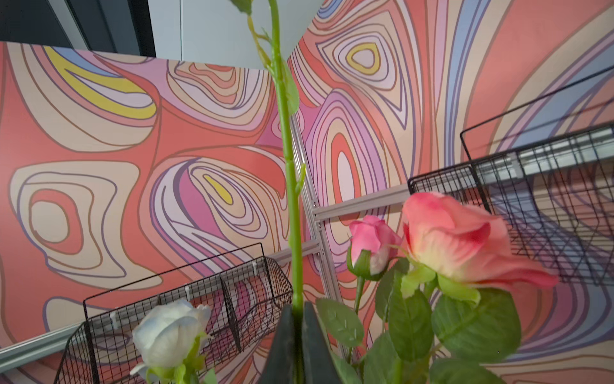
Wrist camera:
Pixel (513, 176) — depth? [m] ~0.260 m.
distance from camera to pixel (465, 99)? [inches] ~13.1 in.
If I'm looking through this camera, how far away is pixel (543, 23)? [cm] ~25.8 cm.
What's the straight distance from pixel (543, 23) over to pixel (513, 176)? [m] ~0.175 m.
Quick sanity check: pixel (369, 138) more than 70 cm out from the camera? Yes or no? No.
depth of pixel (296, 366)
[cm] ~7.0 cm.
